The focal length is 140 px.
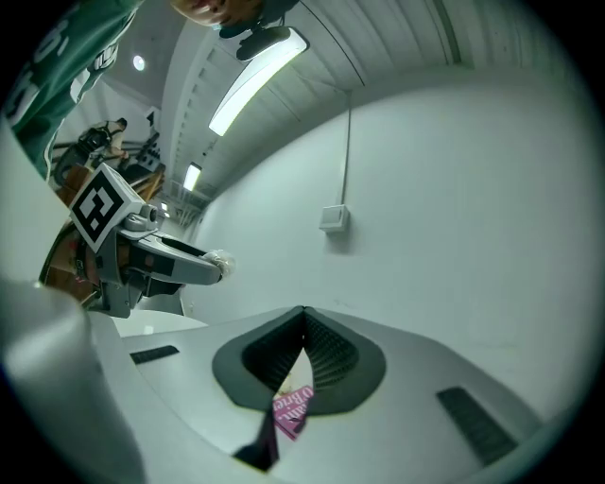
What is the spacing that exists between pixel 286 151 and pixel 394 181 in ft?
3.025

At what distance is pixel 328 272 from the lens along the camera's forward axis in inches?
17.78

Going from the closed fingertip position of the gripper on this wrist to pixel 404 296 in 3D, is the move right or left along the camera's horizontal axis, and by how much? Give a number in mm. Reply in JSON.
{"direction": "right", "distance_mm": 249}

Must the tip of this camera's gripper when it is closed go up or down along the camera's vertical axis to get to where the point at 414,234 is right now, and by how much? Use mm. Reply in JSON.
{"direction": "up", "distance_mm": 63}

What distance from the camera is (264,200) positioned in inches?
37.39

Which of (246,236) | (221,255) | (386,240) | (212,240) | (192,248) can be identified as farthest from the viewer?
(212,240)

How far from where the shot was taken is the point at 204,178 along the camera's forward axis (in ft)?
8.308

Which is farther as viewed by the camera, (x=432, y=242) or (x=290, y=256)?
(x=290, y=256)

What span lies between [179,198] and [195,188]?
90.0 centimetres

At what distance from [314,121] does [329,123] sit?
0.804 ft

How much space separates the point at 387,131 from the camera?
0.480 m

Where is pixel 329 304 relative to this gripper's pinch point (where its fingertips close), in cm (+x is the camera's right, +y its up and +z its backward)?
(8.3, -14.9, -30.1)

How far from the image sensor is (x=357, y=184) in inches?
19.45

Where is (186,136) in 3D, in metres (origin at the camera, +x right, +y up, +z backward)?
(-1.753, 1.524, -1.476)

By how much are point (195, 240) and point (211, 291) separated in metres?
2.188

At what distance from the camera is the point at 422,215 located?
321 millimetres

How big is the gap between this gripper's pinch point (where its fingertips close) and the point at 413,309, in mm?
327

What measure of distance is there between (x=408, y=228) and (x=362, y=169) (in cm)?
29.9

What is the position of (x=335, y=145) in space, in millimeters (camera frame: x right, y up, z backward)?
(162, 497, -666)

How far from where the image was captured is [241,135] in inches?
57.57

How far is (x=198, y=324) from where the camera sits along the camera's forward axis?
54.1 cm

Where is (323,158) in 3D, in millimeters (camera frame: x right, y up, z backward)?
(101, 423, -686)

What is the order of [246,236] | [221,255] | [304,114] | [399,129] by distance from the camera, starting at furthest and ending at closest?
[304,114] > [246,236] > [399,129] > [221,255]

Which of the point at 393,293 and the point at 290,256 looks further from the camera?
the point at 290,256

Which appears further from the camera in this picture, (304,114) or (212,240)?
(212,240)

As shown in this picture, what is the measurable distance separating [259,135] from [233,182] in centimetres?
74.2

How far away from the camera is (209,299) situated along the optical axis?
1049mm
